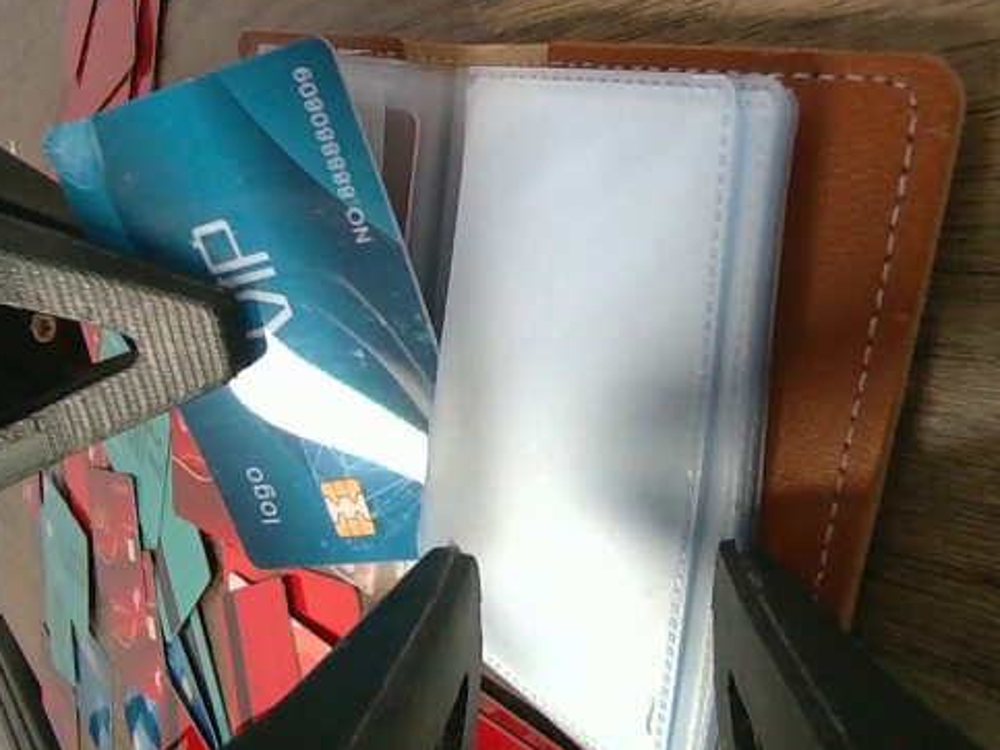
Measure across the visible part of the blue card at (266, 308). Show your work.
True size ≈ 8.4 cm
Opposite edges: (182, 83), (362, 560)
Apparent size = sqrt((362 - 182)^2 + (560 - 83)^2) = 510 px
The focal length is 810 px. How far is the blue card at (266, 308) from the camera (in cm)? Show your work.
Depth = focal length * true size / apparent size = 810 * 8.4 / 510 = 13.3 cm
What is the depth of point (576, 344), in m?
0.113
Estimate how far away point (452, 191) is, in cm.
14.1
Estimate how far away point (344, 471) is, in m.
0.138
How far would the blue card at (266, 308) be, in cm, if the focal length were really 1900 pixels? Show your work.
Depth = focal length * true size / apparent size = 1900 * 8.4 / 510 = 31.3 cm
